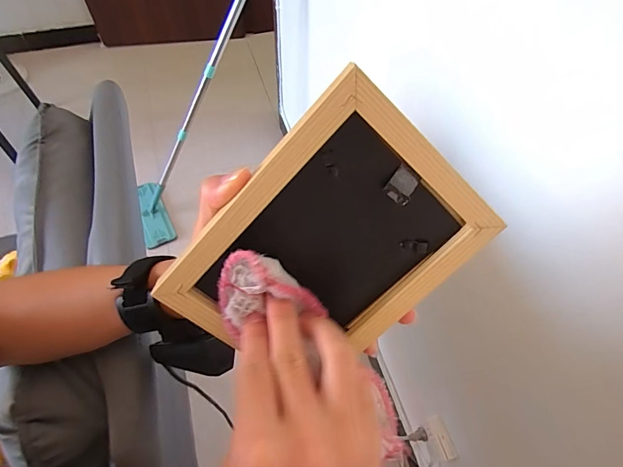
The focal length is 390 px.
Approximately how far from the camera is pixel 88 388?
32.8 centimetres

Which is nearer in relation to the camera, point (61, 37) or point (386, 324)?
point (386, 324)

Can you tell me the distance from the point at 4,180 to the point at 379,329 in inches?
87.02

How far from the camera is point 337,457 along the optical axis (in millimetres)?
156

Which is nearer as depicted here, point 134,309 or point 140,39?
point 134,309

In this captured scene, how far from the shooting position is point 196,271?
21.0 centimetres

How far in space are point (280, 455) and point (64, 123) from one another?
0.49m

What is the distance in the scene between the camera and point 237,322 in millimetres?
215

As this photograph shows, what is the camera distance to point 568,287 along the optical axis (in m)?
0.81

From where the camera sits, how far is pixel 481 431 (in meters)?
0.93

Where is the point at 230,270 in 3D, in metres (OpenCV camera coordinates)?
(-0.042, 0.019, 0.205)

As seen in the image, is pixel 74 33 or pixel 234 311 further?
pixel 74 33

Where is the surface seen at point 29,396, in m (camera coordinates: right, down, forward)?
(-0.224, 0.130, 0.314)

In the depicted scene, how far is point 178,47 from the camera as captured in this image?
6.974ft

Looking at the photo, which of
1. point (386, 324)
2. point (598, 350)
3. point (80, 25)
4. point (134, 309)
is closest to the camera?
point (386, 324)

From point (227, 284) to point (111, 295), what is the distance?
126mm

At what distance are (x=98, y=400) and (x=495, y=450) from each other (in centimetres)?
91.1

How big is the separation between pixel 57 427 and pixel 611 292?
91.8 cm

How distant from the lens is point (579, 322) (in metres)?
0.80

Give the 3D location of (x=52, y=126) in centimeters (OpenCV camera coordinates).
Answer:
(-30.9, -12.8, 47.2)

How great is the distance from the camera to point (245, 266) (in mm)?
201

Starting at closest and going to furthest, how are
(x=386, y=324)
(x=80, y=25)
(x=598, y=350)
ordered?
1. (x=386, y=324)
2. (x=598, y=350)
3. (x=80, y=25)
